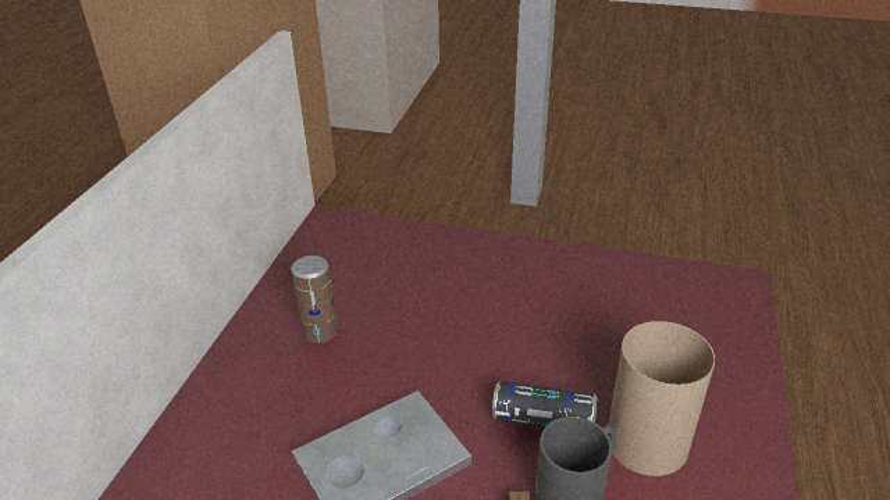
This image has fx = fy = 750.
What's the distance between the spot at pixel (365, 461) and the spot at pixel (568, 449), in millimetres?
Approximately 254 millimetres.
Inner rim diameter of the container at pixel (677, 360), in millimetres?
Approximately 104 millimetres.
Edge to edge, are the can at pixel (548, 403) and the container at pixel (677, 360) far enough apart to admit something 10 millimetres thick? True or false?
True.
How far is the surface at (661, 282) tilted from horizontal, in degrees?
Approximately 0 deg.
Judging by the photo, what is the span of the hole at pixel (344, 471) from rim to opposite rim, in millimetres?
Approximately 48 millimetres.
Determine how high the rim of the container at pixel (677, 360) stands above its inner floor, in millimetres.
Approximately 158 millimetres.
